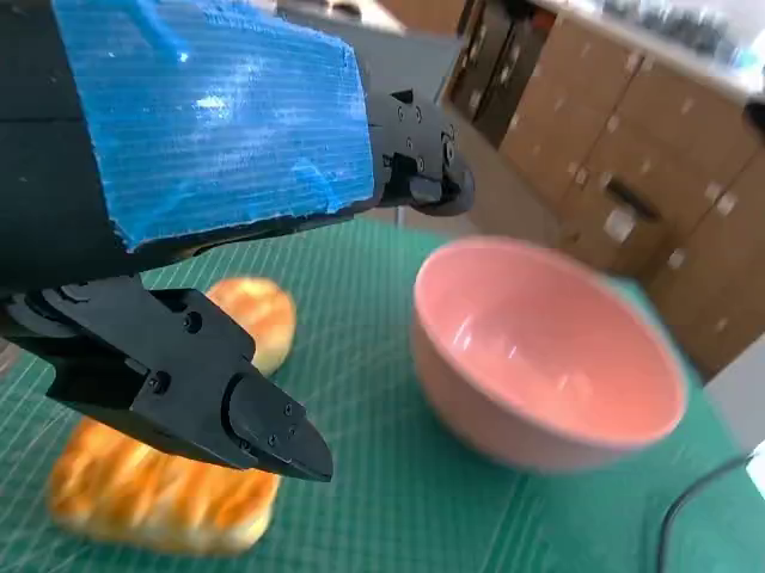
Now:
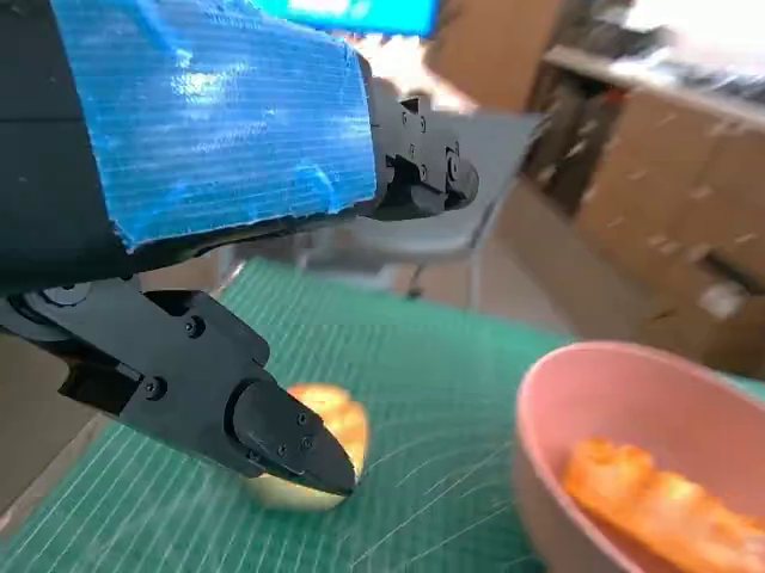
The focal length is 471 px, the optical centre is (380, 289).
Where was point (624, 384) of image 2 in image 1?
[505, 275]
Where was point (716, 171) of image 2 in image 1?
[626, 103]
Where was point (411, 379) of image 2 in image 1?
[334, 277]
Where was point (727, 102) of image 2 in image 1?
[640, 34]
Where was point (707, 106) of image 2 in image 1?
[622, 38]
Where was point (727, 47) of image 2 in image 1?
out of view
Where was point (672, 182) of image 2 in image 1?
[588, 112]
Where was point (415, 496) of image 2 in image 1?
[336, 365]
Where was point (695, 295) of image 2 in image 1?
[600, 220]
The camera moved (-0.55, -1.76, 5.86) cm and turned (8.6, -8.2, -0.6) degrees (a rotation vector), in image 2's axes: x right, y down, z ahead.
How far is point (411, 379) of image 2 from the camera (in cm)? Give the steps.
In image 1: (334, 277)
Lens distortion: small
With the camera's turn undone = (334, 277) rotated by (-8.6, 8.2, 0.6) degrees = (401, 348)
Disparity in y = 348 − 379 = -31 px
Pixels from centre = 348 − 289 = 59 px
Depth = (focal length × move down − pixels from centre × move ahead) ÷ disparity = (471 × (-1.76) − 59 × 5.86) ÷ (-31) = (-828.96 − 345.74) ÷ (-31) = -1174.7 ÷ (-31) = 37.9 cm
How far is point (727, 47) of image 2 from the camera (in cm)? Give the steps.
In image 1: out of view, so can't triangulate
Depth ≈ 193.6 cm
